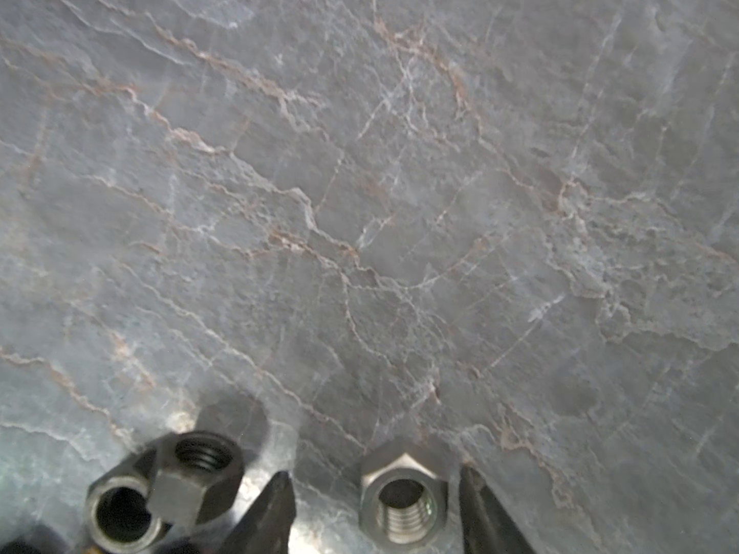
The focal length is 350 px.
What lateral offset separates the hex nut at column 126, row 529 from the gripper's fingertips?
left by 7.0 cm
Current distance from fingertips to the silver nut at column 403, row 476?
0.8 cm
